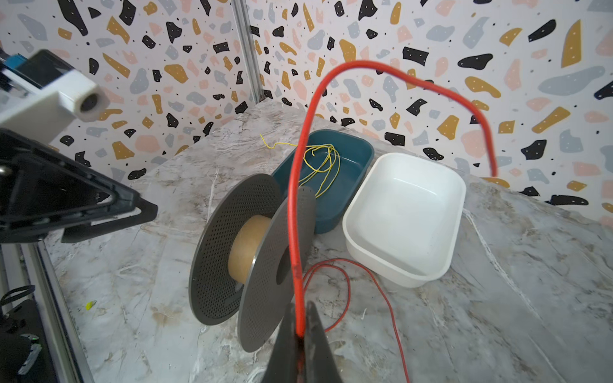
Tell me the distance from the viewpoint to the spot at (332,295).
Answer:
0.358 metres, roughly.
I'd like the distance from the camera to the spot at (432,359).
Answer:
0.301 metres from the camera.
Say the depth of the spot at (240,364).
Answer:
I'd say 0.306 metres.
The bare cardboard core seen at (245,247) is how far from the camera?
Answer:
Close to 0.263 metres.
